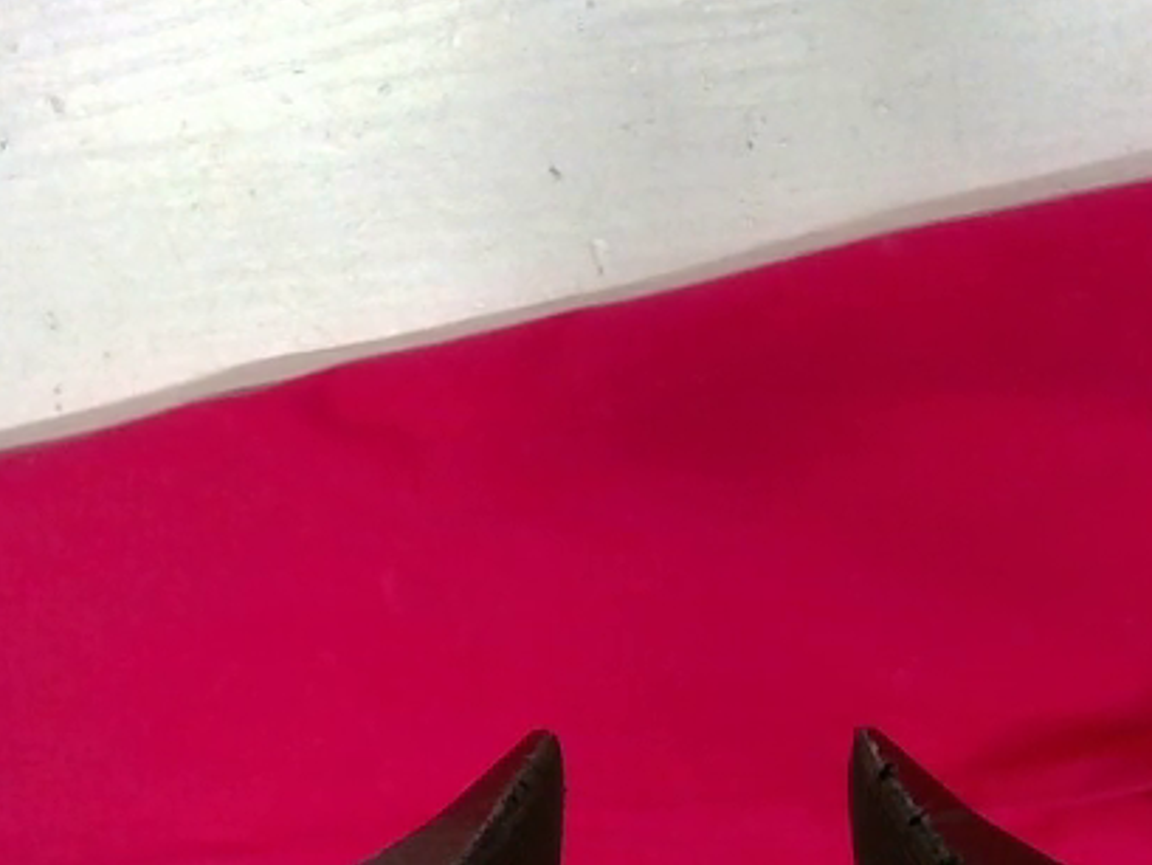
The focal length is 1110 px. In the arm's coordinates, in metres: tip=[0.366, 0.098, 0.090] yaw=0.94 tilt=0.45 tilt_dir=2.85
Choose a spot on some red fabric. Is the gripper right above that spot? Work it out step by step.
Red fabric: at (1049, 491)
Going straight down, the gripper lands at: (773, 515)
Error right in the image ≈ 0.052 m
Error up in the image ≈ 0.007 m
Image right, in the arm's axes = (cos(yaw), sin(yaw)) = (cos(0.94), sin(0.94)) = (0.590, 0.808)
Image up, in the arm's axes = (-sin(yaw), cos(yaw)) = (-0.808, 0.590)
Move = error right × image right + error up × image up = 0.052 × (0.590, 0.808) + 0.007 × (-0.808, 0.590) = (0.025, 0.046) m
Target = tip + move = (0.366, 0.098) + (0.025, 0.046) = (0.391, 0.144) m
Distance to move = √(0.025² + 0.046²) = 0.052 m
Lined up (within 0.02 m)? 0.052 ≥ 0.02, so no
